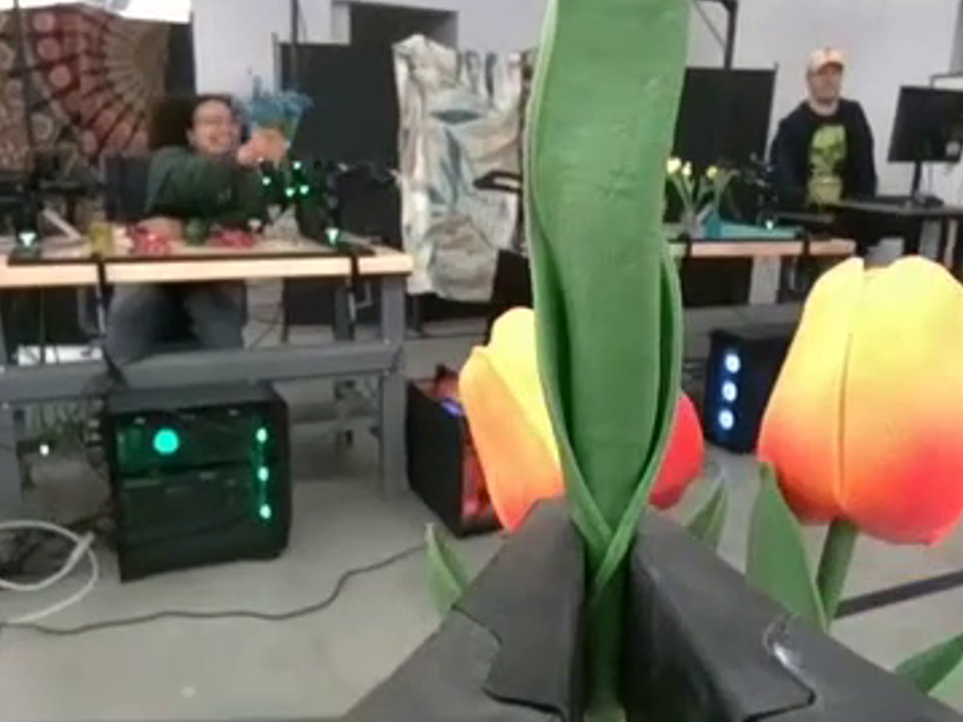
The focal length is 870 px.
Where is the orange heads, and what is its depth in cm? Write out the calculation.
Position in the image: (878, 403)
Opposite edges: (853, 521), (931, 262)
Size in the image = √((931 − 853)² + (521 − 262)²) = 270 px
Physical size ≈ 4.1 cm
Depth = focal length × physical size ÷ size in the image = 870 × 4.1 ÷ 270 = 13.2 cm
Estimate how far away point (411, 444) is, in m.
2.96
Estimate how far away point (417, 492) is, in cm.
299.2
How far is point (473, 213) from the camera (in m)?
4.54
